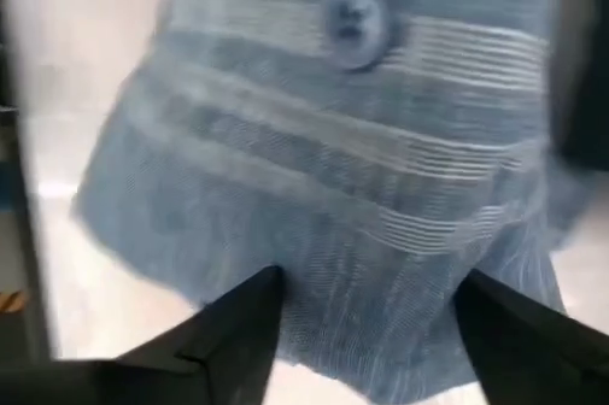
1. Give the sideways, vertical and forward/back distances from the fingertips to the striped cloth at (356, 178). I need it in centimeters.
0.4cm to the left, 3.0cm up, 0.3cm forward.
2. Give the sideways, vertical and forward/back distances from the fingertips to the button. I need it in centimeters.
0.6cm to the left, 6.7cm up, 1.5cm forward.
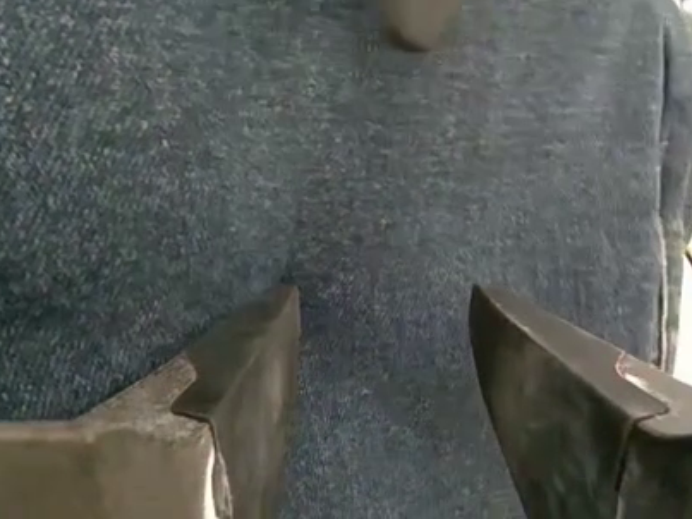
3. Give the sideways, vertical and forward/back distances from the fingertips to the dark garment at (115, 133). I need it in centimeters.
4.6cm to the left, 3.6cm up, 0.4cm back.
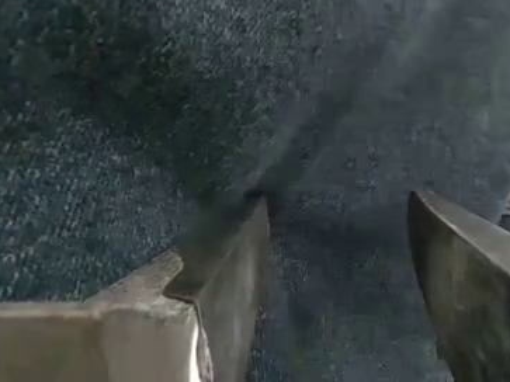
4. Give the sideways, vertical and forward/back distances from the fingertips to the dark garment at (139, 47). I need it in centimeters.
3.8cm to the left, 4.2cm up, 1.4cm back.
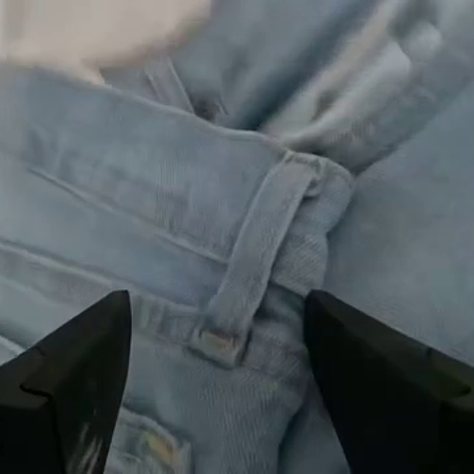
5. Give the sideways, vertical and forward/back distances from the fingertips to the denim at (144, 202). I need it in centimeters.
2.2cm to the left, 1.9cm up, 3.4cm forward.
